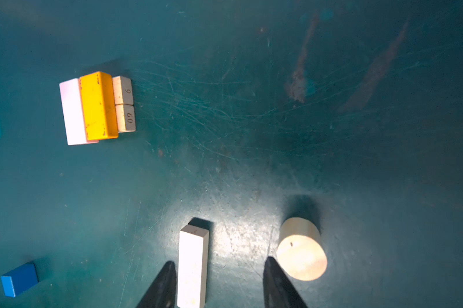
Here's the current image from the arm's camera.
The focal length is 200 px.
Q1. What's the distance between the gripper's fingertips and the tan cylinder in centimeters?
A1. about 6.7 centimetres

